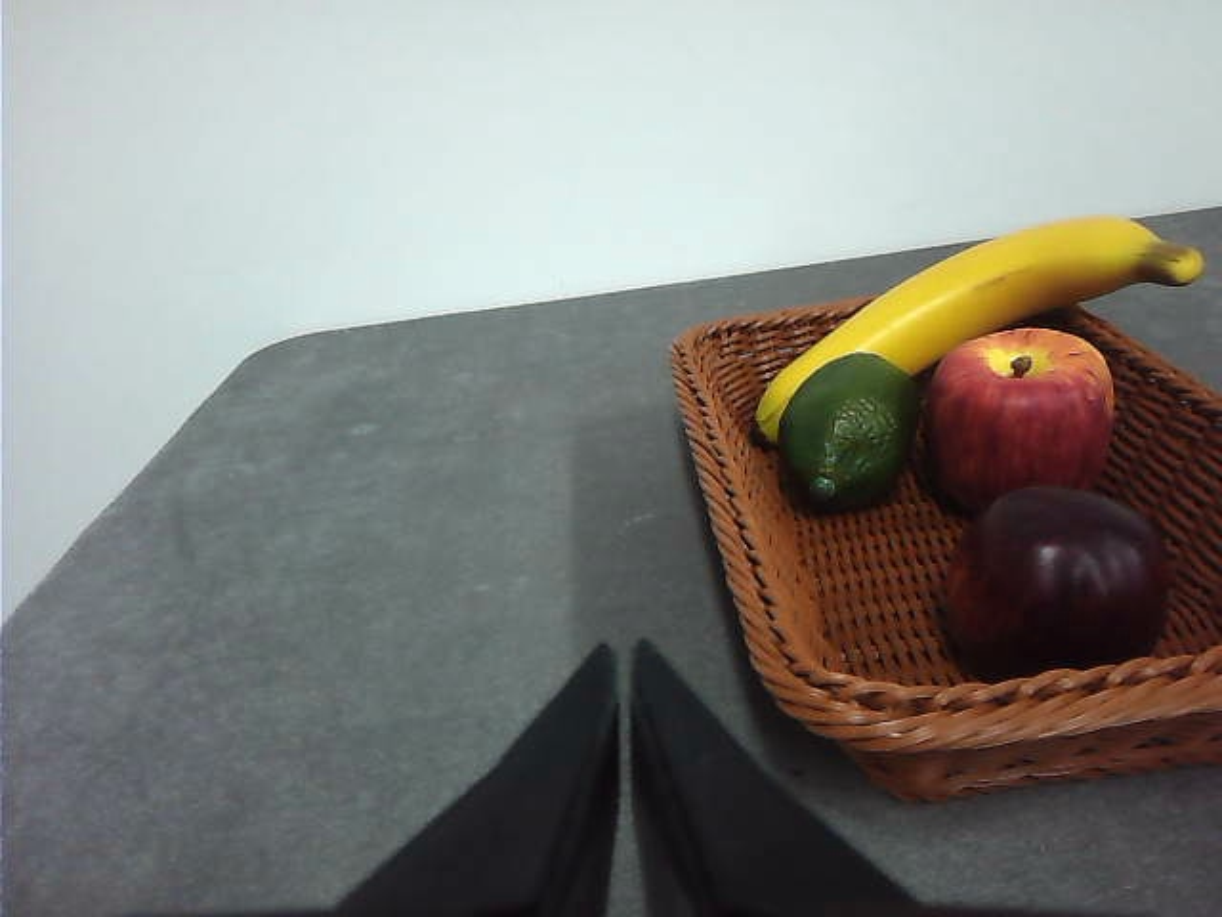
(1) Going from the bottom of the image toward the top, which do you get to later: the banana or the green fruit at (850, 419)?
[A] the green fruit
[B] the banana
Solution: B
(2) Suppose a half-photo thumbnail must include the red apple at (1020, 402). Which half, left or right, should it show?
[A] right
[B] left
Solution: A
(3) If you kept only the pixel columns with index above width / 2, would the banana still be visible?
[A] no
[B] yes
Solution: B
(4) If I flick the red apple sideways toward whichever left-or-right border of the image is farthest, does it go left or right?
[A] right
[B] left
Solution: B
